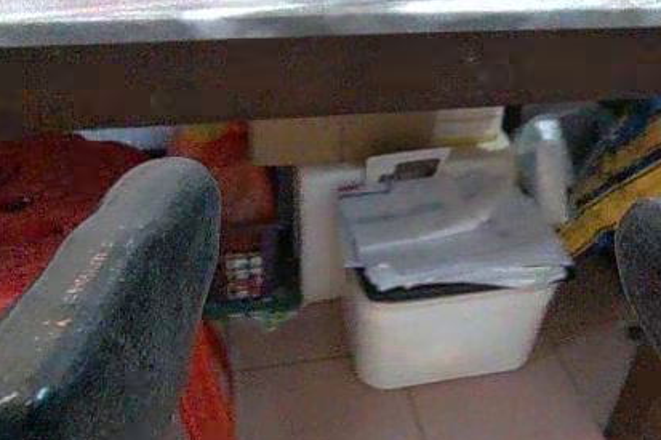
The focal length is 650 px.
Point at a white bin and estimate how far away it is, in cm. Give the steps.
Position in the image: (482, 333)
Endpoints: (347, 329), (533, 339)
Size in pixels = sqrt((533 - 347)^2 + (339 - 329)^2) = 186 px
True size ≈ 29.3 cm
Depth = focal length * true size / size in pixels = 650 * 29.3 / 186 = 102.4 cm
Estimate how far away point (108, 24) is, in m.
0.405
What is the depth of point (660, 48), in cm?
53.2
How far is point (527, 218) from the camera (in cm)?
101.9
